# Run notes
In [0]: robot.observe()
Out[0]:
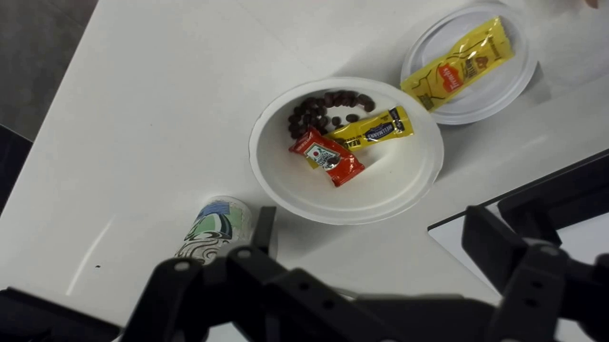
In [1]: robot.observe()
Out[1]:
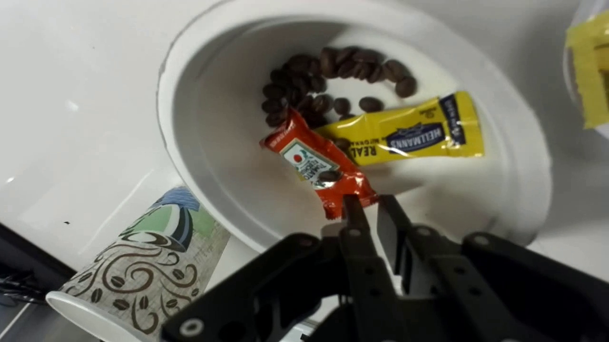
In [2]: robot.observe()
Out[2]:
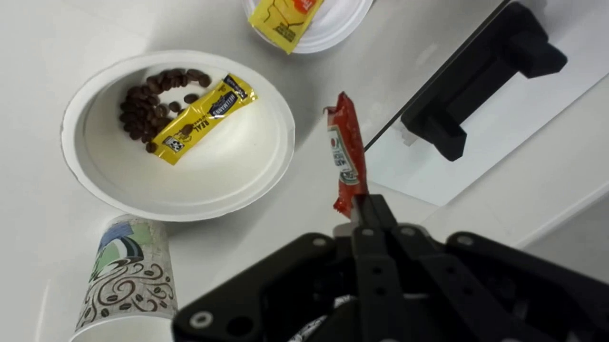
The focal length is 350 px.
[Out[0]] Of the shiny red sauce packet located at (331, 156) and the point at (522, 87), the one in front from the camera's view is the point at (522, 87).
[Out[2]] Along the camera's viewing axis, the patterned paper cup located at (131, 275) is 0.31 m out.
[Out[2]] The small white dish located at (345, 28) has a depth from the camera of 0.25 m.
